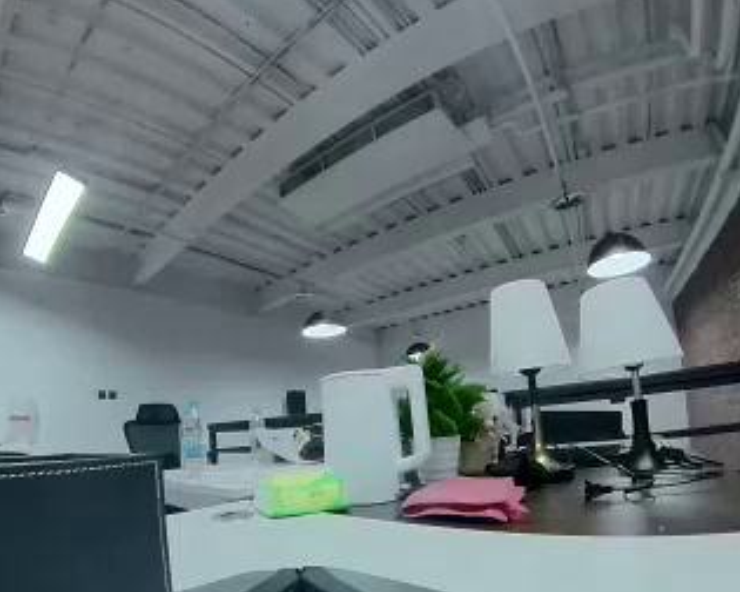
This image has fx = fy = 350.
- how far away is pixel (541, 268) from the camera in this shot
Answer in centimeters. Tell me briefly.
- Pixel (541, 268) appears at a camera distance of 483.7 cm.
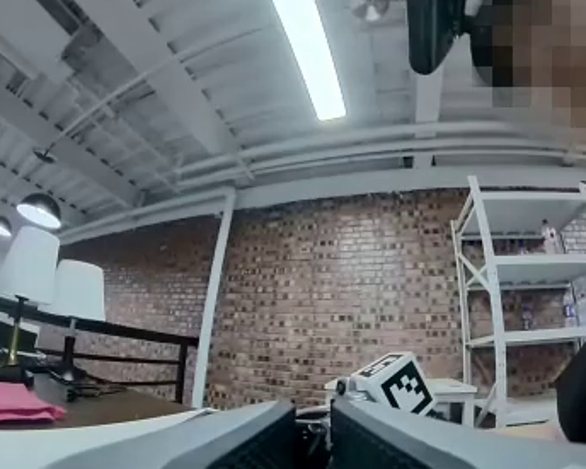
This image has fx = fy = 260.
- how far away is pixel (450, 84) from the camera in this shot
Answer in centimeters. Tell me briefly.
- Pixel (450, 84) appears at a camera distance of 188.8 cm.
